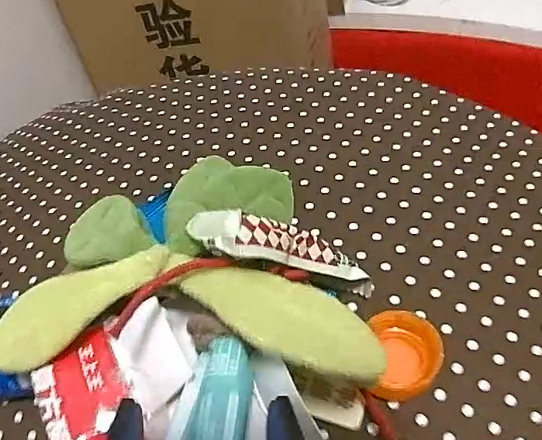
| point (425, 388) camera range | 15.0 centimeters |
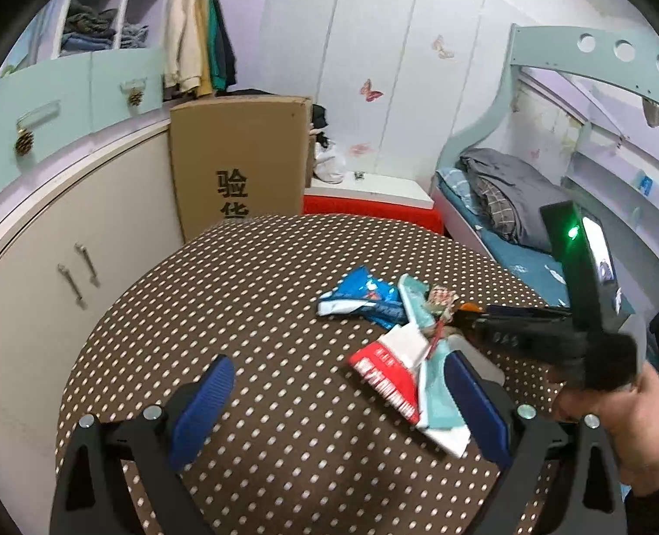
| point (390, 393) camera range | 15.8 centimeters |
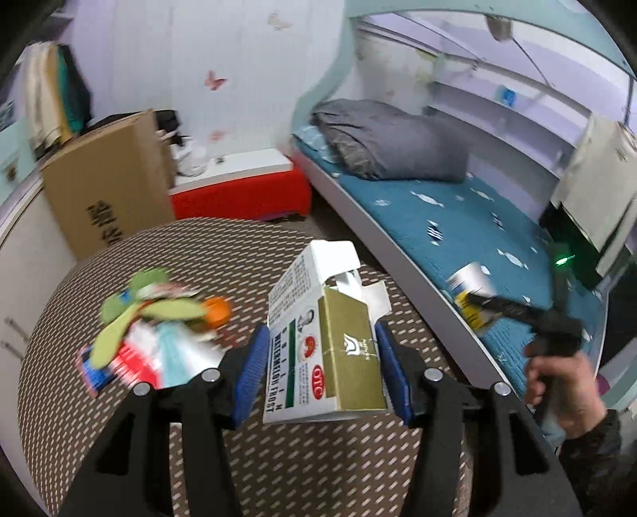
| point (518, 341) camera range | 53.9 centimeters |
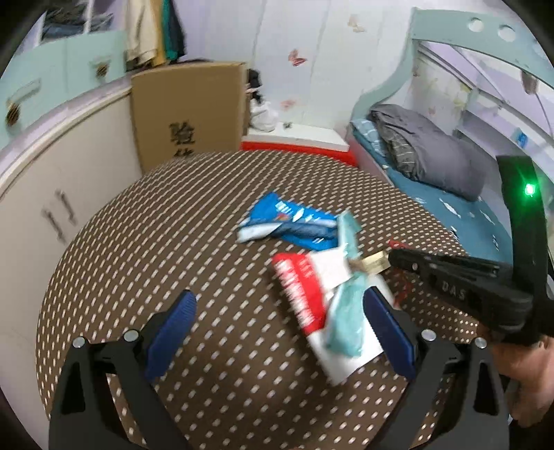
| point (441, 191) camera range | 103.3 centimeters |
